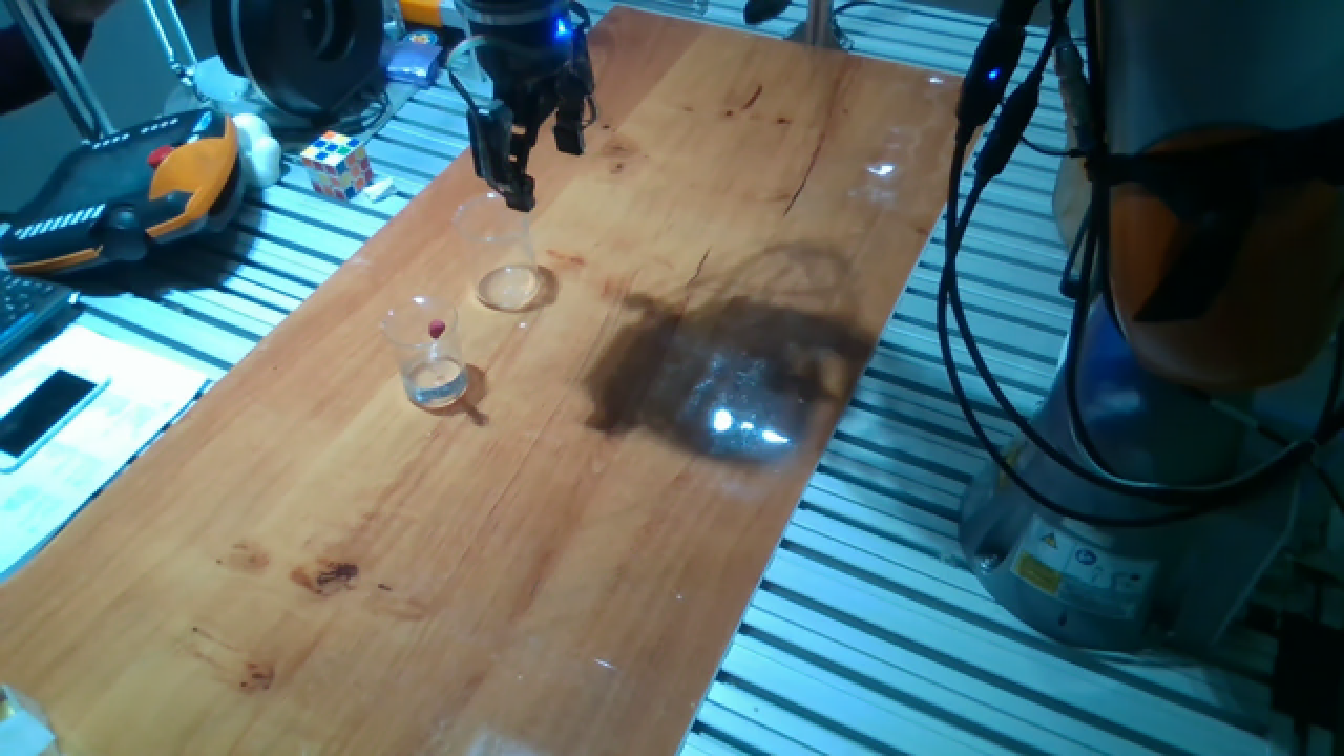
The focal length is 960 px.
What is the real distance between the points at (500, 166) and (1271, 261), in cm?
51.9
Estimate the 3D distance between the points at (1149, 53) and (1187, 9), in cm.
2.6
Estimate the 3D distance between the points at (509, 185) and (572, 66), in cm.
12.2
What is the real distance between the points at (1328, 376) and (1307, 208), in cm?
9.6
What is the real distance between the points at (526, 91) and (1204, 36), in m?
0.474
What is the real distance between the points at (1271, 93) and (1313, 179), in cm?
4.6
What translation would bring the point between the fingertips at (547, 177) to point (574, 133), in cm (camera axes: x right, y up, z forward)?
2.3, 4.0, 0.8
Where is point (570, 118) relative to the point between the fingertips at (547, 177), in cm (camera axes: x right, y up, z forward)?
2.0, 5.1, -0.2
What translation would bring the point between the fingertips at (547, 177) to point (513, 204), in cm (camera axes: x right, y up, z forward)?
-2.2, -3.1, -4.2
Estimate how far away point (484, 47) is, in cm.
71.7
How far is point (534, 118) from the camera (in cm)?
76.0
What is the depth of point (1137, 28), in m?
0.465
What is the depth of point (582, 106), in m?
0.831
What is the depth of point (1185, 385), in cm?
51.1
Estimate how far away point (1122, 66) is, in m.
0.479
